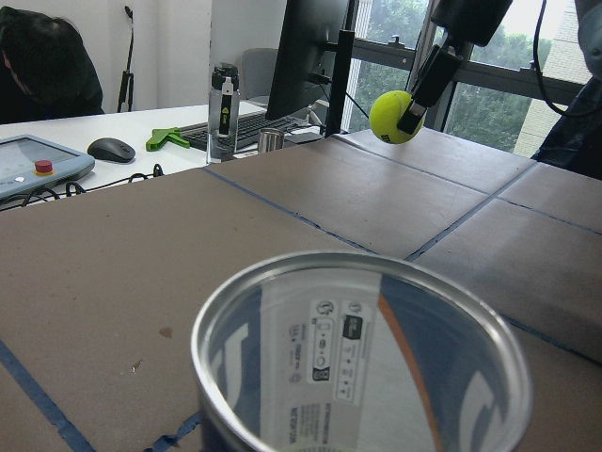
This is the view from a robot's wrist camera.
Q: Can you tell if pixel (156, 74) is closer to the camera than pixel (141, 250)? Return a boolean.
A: false
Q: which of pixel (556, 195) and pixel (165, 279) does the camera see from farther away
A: pixel (556, 195)
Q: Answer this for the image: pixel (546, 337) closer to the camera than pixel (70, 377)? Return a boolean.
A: false
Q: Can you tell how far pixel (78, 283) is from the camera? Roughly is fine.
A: 17 inches
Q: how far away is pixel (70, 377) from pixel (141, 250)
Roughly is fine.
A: 8 inches
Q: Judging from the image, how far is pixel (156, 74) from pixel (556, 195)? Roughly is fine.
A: 87 inches
